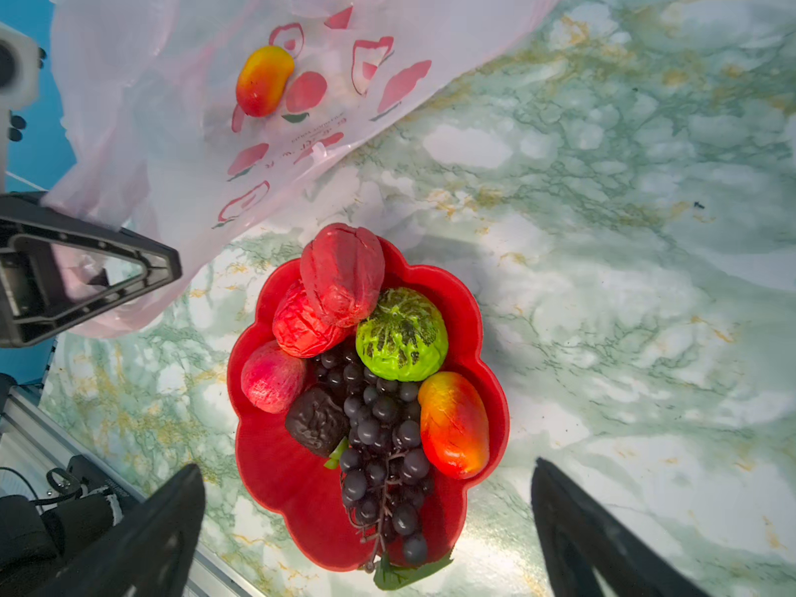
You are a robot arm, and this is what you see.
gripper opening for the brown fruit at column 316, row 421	5 centimetres
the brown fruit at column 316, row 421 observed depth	28 centimetres
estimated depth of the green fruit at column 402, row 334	24 centimetres
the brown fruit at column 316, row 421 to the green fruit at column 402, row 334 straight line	11 centimetres
